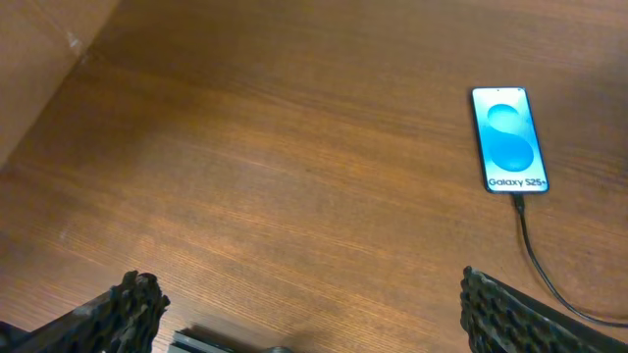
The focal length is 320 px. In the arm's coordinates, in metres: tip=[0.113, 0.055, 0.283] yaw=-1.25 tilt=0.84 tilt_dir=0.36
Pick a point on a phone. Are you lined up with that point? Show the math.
Phone: at (515, 176)
Spot straight below the gripper: (325, 300)
Error right in the picture ≈ 0.246 m
Error up in the picture ≈ 0.149 m
Picture right, in the arm's axes = (cos(yaw), sin(yaw)) = (cos(-1.25), sin(-1.25)) = (0.315, -0.949)
Picture up, in the arm's axes = (-sin(yaw), cos(yaw)) = (0.949, 0.315)
Move = error right × picture right + error up × picture up = 0.246 × (0.315, -0.949) + 0.149 × (0.949, 0.315) = (0.219, -0.187) m
New position = tip + move = (0.113, 0.055) + (0.219, -0.187) = (0.332, -0.132) m
Length of the move = √(0.219² + (-0.187)²) = 0.288 m
Lined up (within 0.02 m)? 0.288 ≥ 0.02, so no
